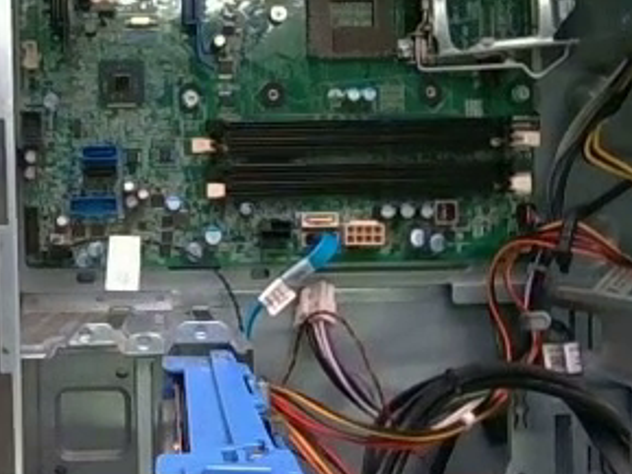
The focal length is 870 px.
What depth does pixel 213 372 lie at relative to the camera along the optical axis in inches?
8.66

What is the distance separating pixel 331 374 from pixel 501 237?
107 millimetres

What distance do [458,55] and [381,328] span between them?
13.5 centimetres

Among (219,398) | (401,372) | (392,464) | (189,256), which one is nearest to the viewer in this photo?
(219,398)

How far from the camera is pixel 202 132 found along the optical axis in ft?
1.34

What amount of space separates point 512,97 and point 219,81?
0.460 ft

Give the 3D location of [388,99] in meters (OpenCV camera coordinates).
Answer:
(0.033, -0.066, 0.424)

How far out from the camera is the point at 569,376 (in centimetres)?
36.4

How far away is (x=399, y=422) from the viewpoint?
15.09 inches

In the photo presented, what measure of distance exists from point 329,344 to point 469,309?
7.9 cm

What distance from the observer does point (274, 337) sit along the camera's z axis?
42.4 cm

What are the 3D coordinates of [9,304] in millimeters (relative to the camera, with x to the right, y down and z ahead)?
(-92, 20, 250)

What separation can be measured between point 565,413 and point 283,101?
0.612 feet

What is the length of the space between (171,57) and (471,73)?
14.3cm

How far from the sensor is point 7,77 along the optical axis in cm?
25.1

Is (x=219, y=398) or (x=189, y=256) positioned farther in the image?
(x=189, y=256)

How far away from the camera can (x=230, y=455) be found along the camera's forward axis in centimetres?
15.6

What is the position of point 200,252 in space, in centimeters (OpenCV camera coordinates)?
(-5.5, 0.7, 40.6)

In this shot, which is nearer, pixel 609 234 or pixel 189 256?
pixel 189 256

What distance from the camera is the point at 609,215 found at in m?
0.45

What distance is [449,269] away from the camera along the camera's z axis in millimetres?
441

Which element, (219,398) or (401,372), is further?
(401,372)

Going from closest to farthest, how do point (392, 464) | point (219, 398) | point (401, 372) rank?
point (219, 398), point (392, 464), point (401, 372)
